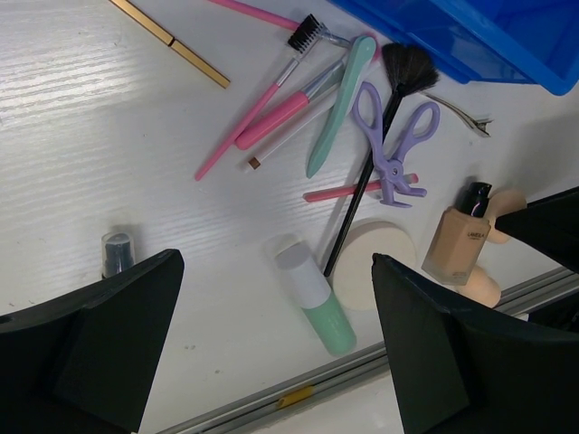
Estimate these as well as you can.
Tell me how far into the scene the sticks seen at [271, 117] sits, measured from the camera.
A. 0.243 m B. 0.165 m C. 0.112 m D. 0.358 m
A.

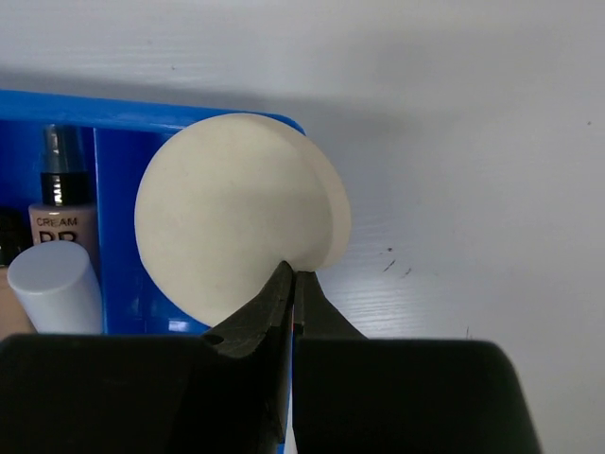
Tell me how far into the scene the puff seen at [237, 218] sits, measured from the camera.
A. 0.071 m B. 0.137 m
B.

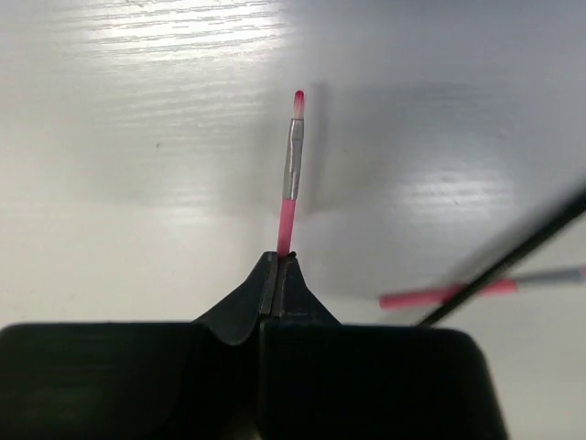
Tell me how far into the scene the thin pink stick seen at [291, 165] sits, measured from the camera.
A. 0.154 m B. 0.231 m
A.

